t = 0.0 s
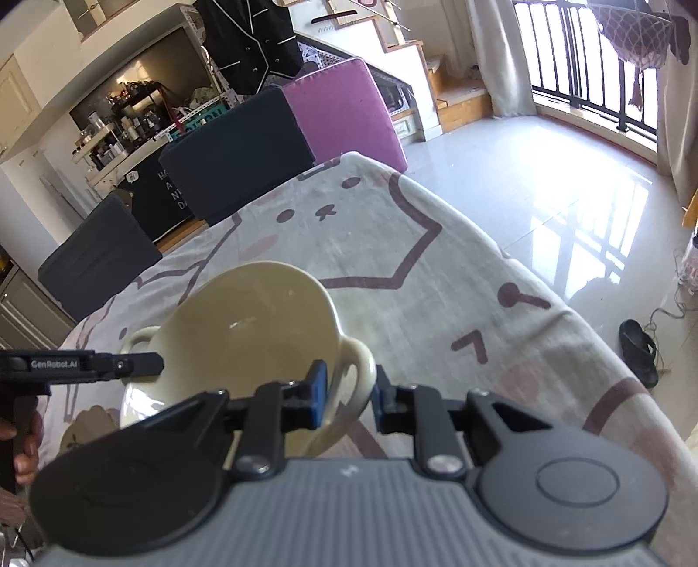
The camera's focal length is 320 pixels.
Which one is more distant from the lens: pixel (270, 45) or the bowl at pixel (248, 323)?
Pixel (270, 45).
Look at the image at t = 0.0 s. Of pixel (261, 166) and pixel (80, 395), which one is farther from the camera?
Pixel (261, 166).
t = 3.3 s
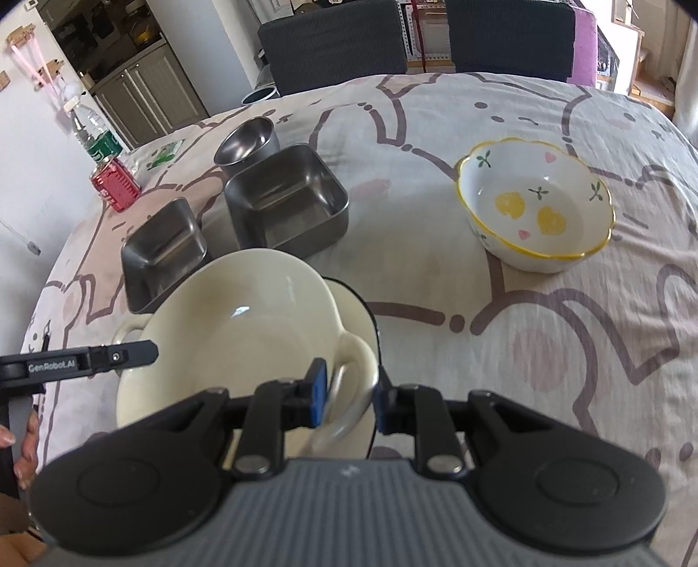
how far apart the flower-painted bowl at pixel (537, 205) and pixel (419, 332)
17.2 cm.
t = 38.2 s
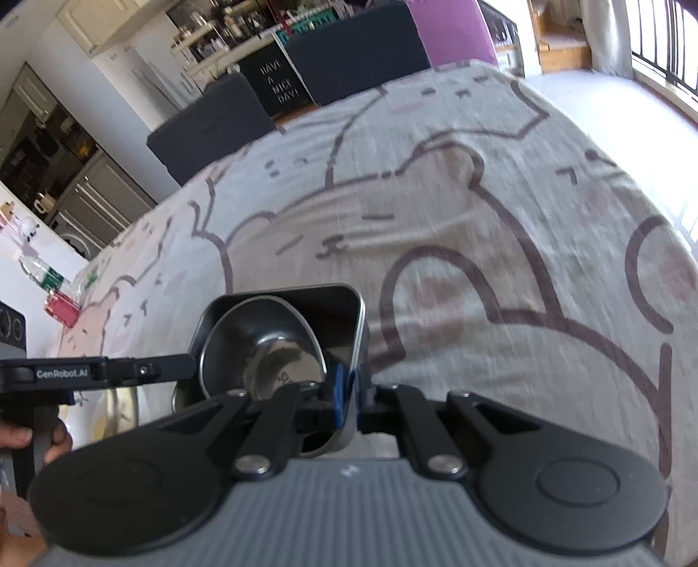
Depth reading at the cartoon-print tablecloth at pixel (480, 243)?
25.4 cm.
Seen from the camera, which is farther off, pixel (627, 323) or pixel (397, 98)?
Pixel (397, 98).
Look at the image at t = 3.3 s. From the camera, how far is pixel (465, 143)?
34.3 cm.
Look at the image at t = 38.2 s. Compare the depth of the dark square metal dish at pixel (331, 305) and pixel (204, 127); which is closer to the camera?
The dark square metal dish at pixel (331, 305).
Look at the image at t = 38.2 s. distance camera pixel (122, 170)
193.2 cm.
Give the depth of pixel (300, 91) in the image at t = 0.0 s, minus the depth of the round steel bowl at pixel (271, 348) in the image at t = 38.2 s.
118.7 cm.
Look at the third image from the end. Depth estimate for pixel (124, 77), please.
138.9 cm.
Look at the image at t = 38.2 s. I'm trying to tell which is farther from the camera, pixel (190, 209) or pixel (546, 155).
Pixel (190, 209).
